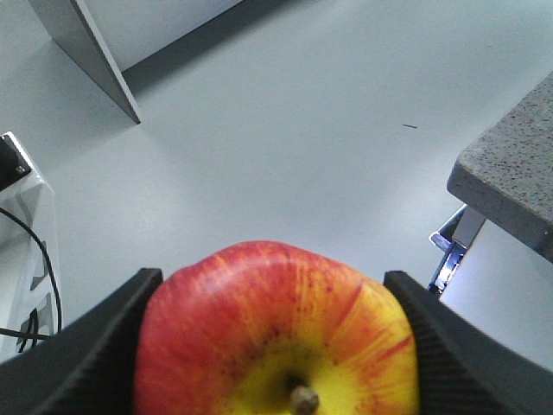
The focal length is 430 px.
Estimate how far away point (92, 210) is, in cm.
136.6
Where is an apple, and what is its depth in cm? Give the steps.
Pixel: (268, 328)
Opposite edges: (141, 328), (409, 328)
Size in the image = 409 - 141 = 268 px
Actual size ≈ 5.8 cm
Depth = focal length * actual size / size in the image = 430 * 5.8 / 268 = 9.3 cm
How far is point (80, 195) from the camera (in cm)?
140.8
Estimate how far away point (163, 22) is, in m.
1.715
